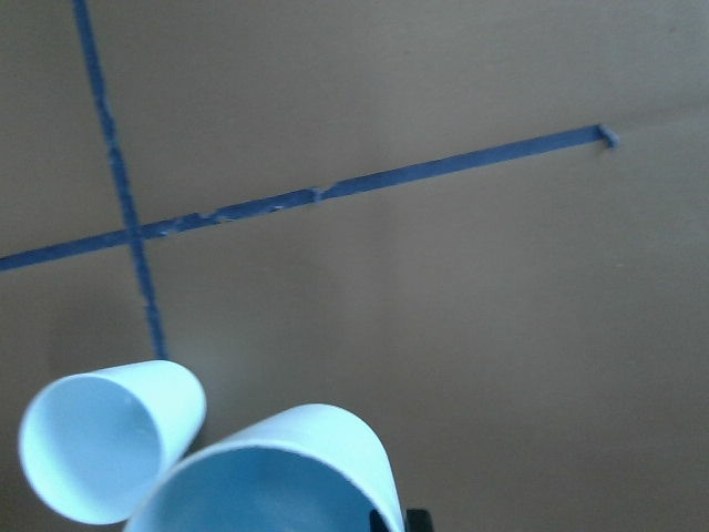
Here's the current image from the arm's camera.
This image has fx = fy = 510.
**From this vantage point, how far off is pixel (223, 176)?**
33.3 cm

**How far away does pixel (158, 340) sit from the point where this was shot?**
34.0 cm

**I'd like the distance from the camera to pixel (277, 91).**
32.9 cm

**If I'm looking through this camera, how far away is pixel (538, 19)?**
31.5 cm

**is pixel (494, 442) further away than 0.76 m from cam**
nope

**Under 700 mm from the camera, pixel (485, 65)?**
yep

